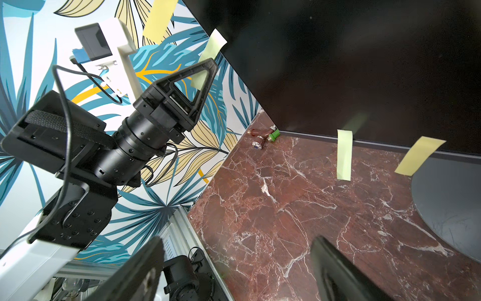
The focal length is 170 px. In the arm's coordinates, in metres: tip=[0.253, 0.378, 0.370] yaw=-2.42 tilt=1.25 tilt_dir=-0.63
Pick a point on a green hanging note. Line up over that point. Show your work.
Green hanging note: pixel (343, 156)
Where the gripper would land: (339, 289)
Error right in the picture ≈ 0.083 m
Error up in the picture ≈ 0.139 m
Picture right, in the arm's axes = (cos(yaw), sin(yaw)) = (cos(-2.42), sin(-2.42)) = (-0.751, -0.661)
Picture up, in the arm's axes = (-sin(yaw), cos(yaw)) = (0.661, -0.751)
Move = error right × picture right + error up × picture up = 0.083 × (-0.751, -0.661) + 0.139 × (0.661, -0.751) = (0.030, -0.159) m
Target = tip + move = (0.253, 0.378) + (0.030, -0.159) = (0.283, 0.219) m
Distance to move = √(0.030² + (-0.159)²) = 0.162 m
Lined up before moving (within 0.02 m)? 0.162 ≥ 0.02, so no
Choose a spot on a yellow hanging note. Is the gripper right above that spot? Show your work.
Yellow hanging note: pixel (418, 156)
Where the gripper would land: (339, 289)
Error right in the picture ≈ 0.159 m
Error up in the picture ≈ 0.112 m
Picture right, in the arm's axes = (cos(yaw), sin(yaw)) = (cos(-2.42), sin(-2.42)) = (-0.751, -0.661)
Picture up, in the arm's axes = (-sin(yaw), cos(yaw)) = (0.661, -0.751)
Move = error right × picture right + error up × picture up = 0.159 × (-0.751, -0.661) + 0.112 × (0.661, -0.751) = (-0.045, -0.189) m
Target = tip + move = (0.253, 0.378) + (-0.045, -0.189) = (0.208, 0.189) m
Distance to move = √((-0.045)² + (-0.189)²) = 0.194 m
Lined up (within 0.02 m)? 0.194 ≥ 0.02, so no
